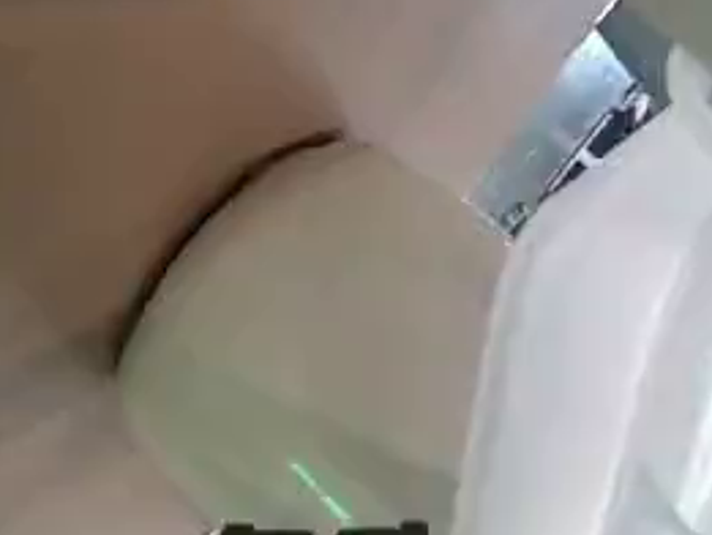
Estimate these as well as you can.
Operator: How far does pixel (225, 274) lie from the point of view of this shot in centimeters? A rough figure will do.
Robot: 32 cm
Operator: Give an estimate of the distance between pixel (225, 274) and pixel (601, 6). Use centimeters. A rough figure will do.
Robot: 33 cm
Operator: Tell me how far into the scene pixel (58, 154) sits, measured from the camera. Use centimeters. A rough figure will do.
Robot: 23 cm
